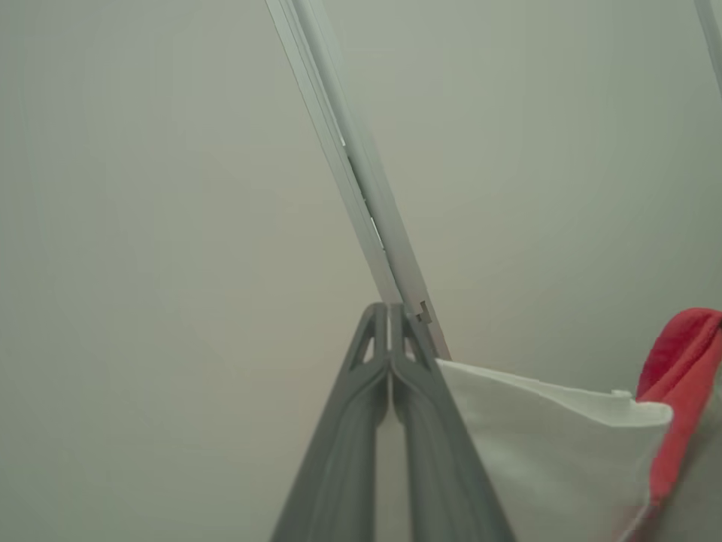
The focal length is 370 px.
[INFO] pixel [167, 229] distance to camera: 42 cm
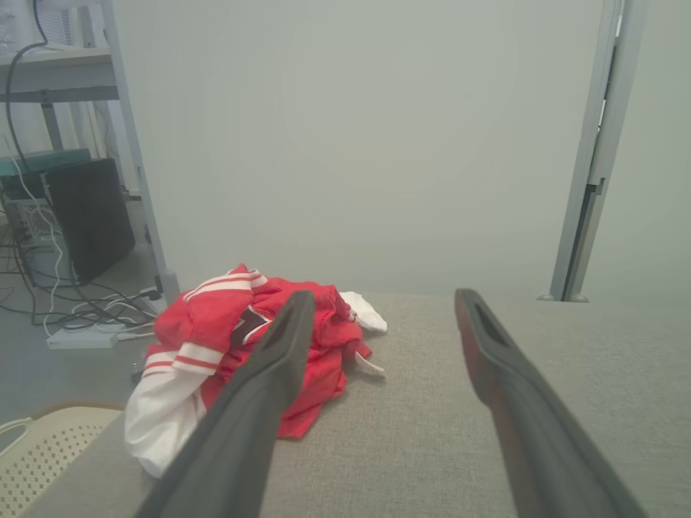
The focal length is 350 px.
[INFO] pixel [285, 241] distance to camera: 85 cm
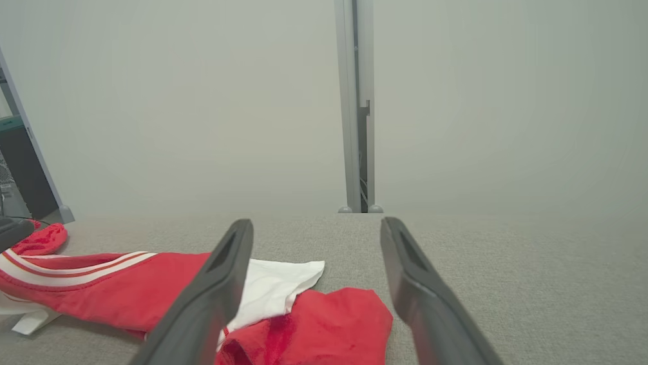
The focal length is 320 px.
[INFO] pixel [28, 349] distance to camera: 26 cm
